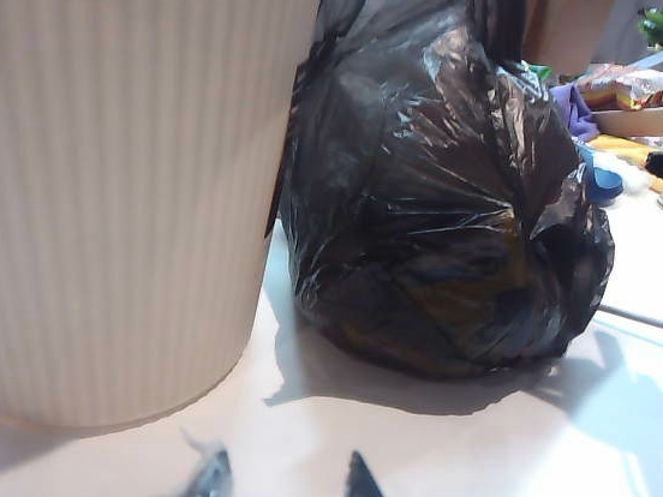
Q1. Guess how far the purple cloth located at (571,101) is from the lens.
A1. Somewhere near 93 cm.

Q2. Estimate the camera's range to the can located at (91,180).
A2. The camera is 21 cm from the can located at (91,180).

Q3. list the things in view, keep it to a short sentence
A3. A ribbed cream container, a black plastic bag, two dark gripper tips, a purple cloth, a blue item and assorted packages in the background.

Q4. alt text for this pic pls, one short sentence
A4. A filled black plastic bag sits on a white surface beside a ribbed cream container.

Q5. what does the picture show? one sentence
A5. A close-up of a shiny black plastic bag next to a cream ribbed bin-like container on a white surface, with gripper tips at the bottom edge and colorful clutter in the background.

